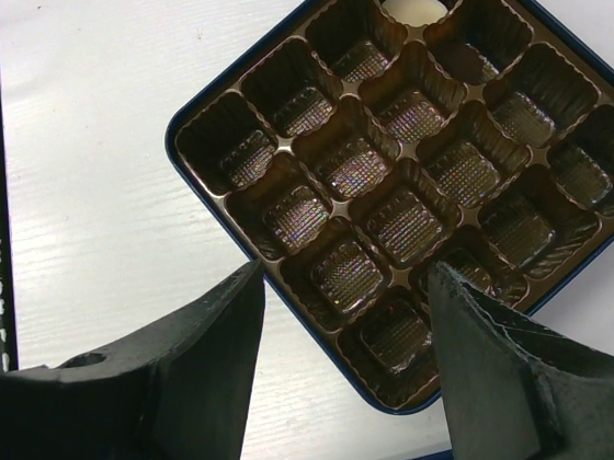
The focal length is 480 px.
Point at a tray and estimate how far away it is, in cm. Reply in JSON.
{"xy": [391, 147], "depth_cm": 24.5}
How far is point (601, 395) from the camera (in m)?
0.047
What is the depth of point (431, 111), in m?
0.275
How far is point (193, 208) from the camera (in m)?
0.288
